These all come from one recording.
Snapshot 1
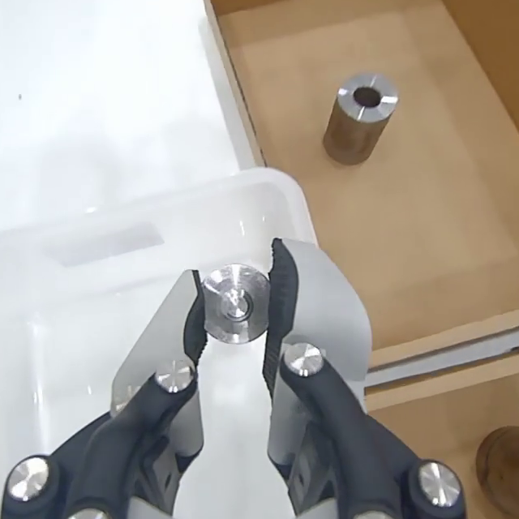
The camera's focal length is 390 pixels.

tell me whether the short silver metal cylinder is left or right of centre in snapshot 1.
right
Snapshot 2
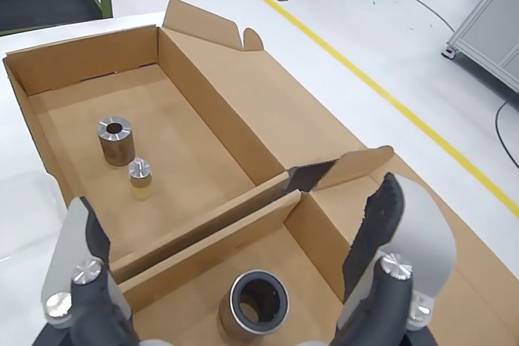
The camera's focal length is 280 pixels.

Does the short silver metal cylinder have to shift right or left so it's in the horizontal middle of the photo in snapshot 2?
right
